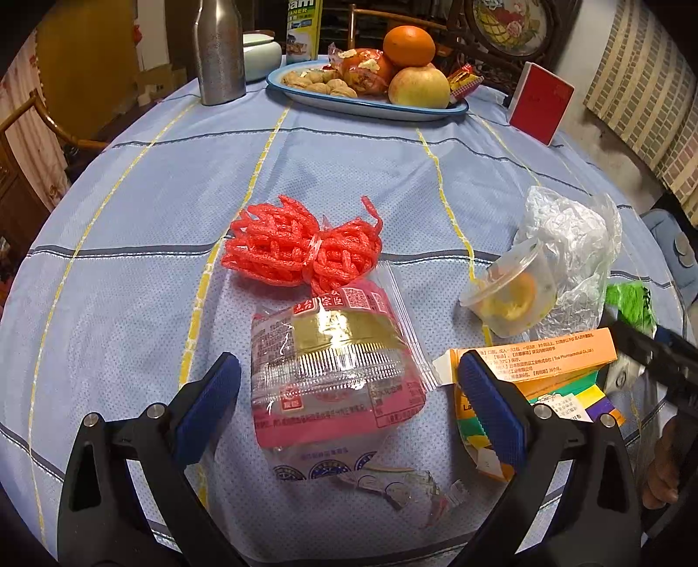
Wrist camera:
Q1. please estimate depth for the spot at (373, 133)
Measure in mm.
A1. Depth: 251 millimetres.

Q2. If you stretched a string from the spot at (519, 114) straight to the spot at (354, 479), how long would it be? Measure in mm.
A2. I get 560 millimetres.

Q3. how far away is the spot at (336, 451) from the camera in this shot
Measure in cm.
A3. About 7.0 centimetres.

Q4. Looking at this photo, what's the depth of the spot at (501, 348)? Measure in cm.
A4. Somewhere near 11.1 centimetres.

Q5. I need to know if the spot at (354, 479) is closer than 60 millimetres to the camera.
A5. no

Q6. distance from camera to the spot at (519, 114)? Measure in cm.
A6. 35.0 centimetres from the camera.

